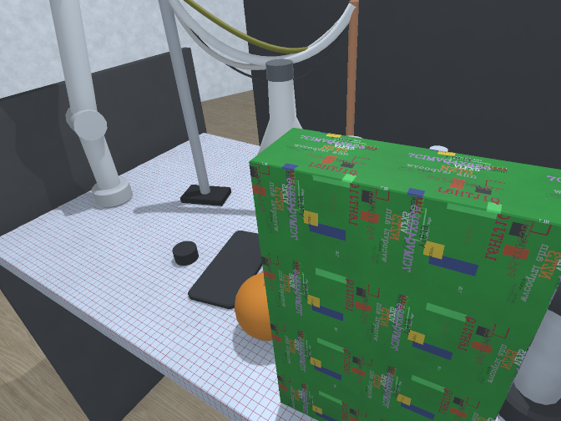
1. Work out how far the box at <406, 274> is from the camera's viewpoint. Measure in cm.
Around 23.5 cm.
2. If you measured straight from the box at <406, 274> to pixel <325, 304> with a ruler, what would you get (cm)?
Around 7.6 cm.
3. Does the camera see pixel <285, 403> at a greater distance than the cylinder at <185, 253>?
Nope.
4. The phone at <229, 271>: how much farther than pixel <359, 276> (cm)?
Around 32.4 cm.
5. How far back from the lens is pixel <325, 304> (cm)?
Around 28.9 cm.
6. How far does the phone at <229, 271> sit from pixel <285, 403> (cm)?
Around 22.2 cm.
